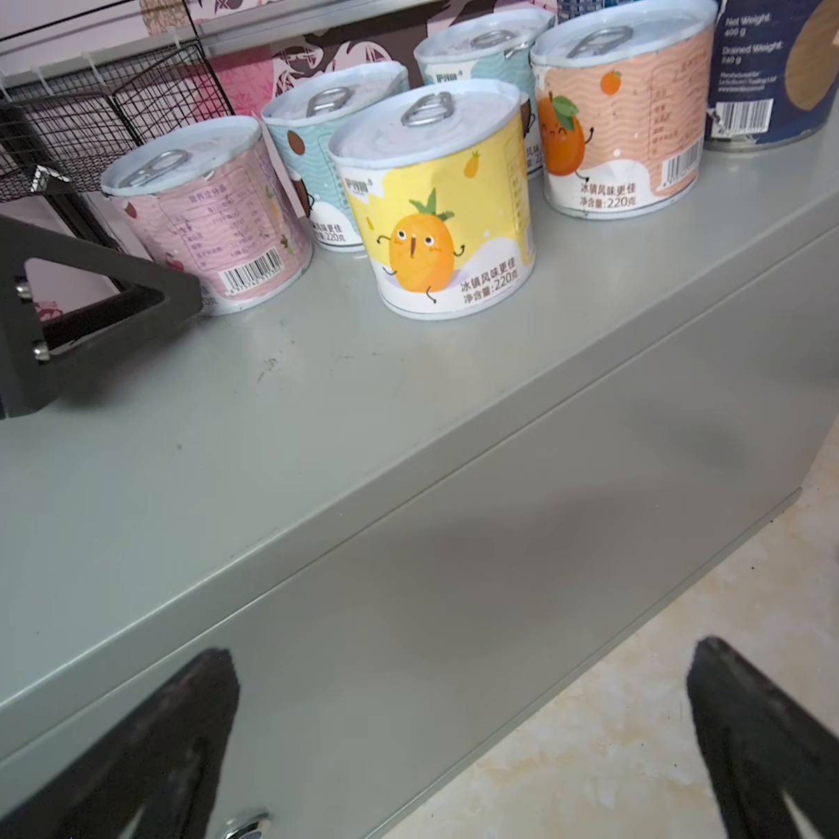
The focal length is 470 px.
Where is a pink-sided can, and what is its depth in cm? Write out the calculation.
Pixel: (197, 190)
Endpoints: (146, 248), (281, 188)
Span in the image = √((281 − 146)² + (248 − 188)²) = 148 px
True span ≈ 6.5 cm
Depth = focal length × true span / span in the image = 470 × 6.5 / 148 = 20.6 cm
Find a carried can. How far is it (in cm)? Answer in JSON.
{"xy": [305, 115], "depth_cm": 21.9}
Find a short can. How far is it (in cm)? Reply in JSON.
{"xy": [784, 42], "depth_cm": 20.0}
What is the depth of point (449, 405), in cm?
16.3
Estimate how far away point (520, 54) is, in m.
0.23
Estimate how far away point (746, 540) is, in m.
0.45
